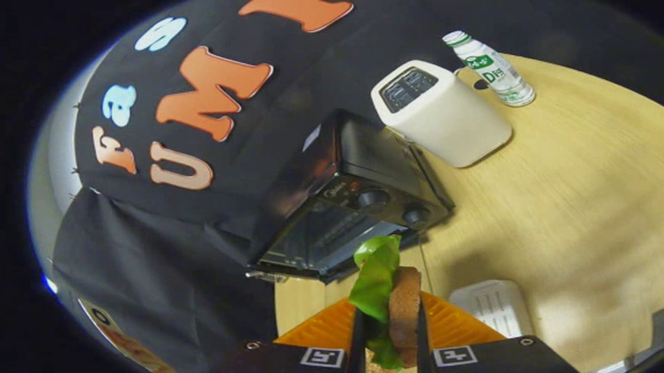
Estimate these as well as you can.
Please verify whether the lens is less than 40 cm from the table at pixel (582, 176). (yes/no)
yes
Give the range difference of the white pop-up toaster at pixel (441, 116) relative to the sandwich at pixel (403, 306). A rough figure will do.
16 cm
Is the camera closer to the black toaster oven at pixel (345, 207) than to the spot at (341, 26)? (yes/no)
yes
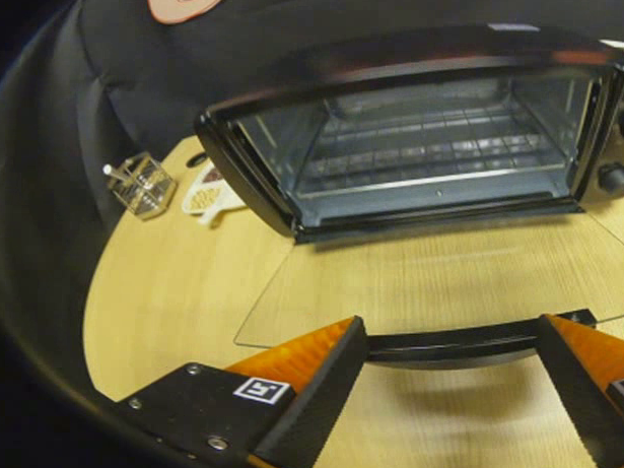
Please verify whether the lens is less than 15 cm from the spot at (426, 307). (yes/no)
no
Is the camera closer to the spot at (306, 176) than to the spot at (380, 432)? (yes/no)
no
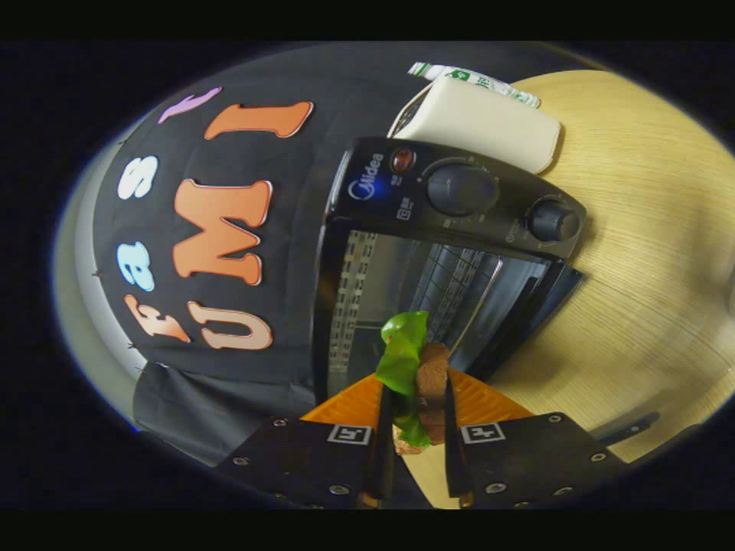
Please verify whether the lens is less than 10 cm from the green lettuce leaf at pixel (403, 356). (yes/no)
no
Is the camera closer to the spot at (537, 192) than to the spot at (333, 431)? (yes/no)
no
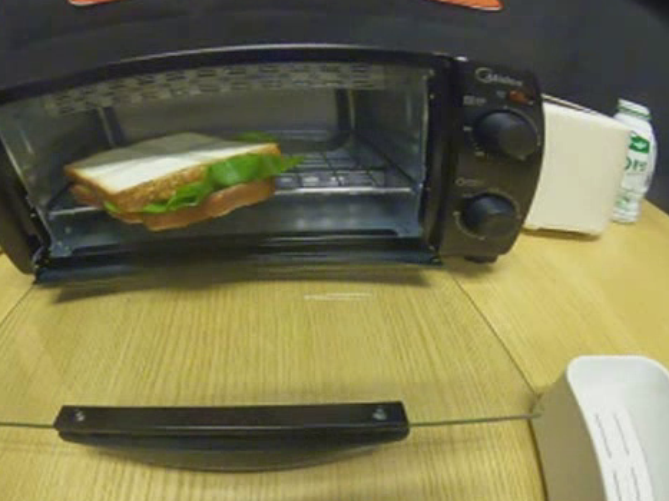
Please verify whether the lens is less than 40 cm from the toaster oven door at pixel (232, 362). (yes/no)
yes
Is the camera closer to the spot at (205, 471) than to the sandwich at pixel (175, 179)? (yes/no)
yes
